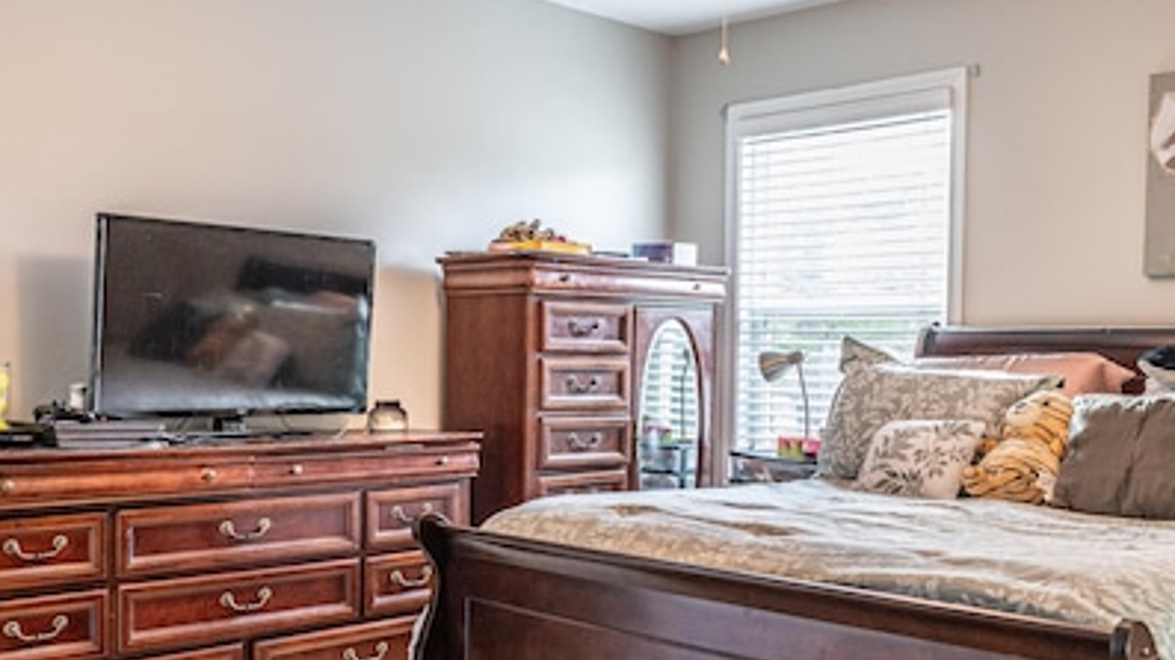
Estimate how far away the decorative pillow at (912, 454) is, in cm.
360.2
